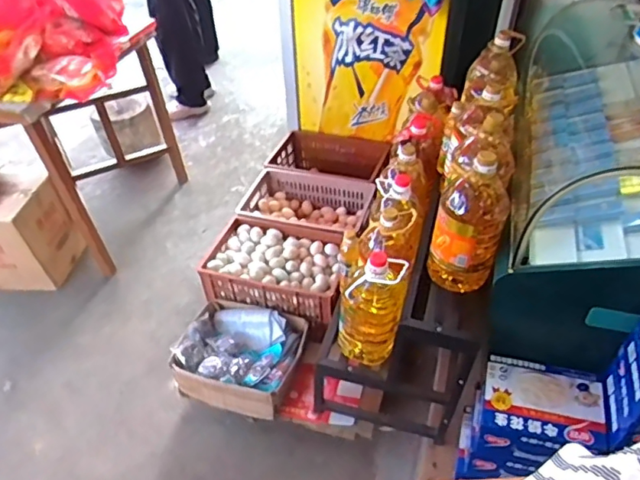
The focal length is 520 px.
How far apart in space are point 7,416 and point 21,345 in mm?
294

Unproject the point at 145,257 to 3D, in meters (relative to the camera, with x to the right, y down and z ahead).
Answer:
(-0.717, 0.081, 2.247)

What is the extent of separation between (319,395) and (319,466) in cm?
22.0

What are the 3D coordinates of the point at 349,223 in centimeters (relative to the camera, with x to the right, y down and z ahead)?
(11.7, -6.0, 204.6)

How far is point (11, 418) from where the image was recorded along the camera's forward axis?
170.3cm

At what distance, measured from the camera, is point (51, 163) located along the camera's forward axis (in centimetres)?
183.3

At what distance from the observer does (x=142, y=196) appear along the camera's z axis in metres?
2.498

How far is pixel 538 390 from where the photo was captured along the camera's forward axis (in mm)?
1177

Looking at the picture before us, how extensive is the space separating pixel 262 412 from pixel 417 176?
0.825 metres

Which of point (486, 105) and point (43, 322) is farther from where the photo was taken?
point (43, 322)

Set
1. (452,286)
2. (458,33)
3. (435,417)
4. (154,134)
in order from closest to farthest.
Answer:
(452,286), (435,417), (458,33), (154,134)

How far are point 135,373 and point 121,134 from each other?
1307 millimetres

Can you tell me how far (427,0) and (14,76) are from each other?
1309 millimetres

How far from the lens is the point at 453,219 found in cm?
114.2

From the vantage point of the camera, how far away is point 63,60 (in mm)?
1829

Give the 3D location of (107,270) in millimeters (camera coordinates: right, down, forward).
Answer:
(-838, 130, 2159)

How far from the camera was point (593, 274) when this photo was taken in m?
1.067

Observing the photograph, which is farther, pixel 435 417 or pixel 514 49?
pixel 514 49

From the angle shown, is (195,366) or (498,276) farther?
(195,366)

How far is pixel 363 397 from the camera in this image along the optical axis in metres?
1.563

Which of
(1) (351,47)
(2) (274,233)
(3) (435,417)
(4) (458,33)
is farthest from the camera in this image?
(4) (458,33)

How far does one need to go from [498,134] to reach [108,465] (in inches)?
56.39

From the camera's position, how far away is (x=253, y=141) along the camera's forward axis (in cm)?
292.6
